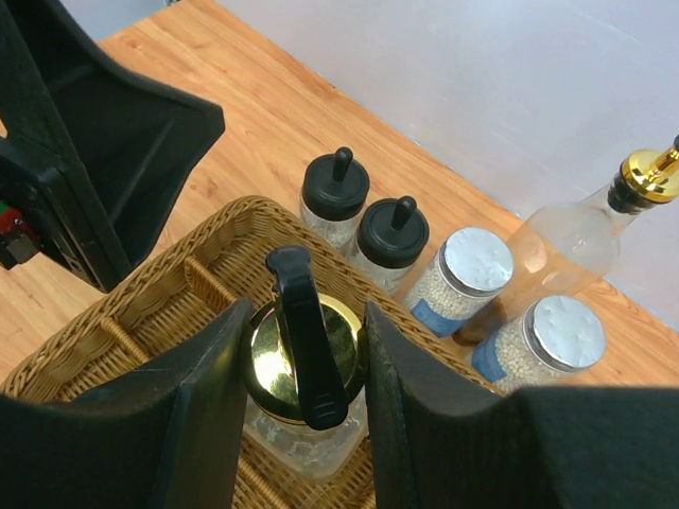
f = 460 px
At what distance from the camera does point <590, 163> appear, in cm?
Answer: 47.1 centimeters.
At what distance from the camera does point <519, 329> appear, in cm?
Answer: 35.8 centimeters.
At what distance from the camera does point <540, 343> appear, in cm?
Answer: 33.3 centimeters.
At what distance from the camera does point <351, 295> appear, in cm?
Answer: 44.4 centimeters.
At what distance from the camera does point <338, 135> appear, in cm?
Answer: 59.4 centimeters.
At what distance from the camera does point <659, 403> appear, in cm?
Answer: 3.4 centimeters.
